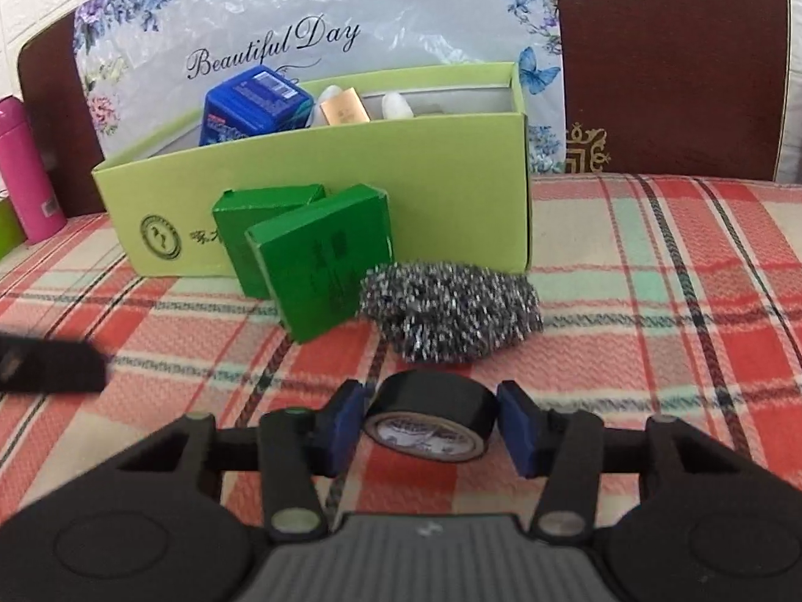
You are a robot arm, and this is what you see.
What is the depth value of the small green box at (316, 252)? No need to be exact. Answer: about 20 centimeters
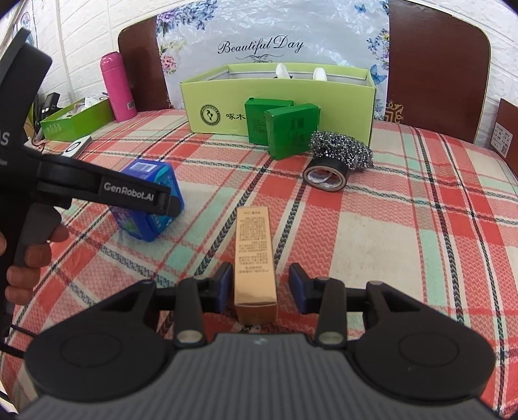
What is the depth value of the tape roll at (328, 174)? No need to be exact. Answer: about 24 centimeters
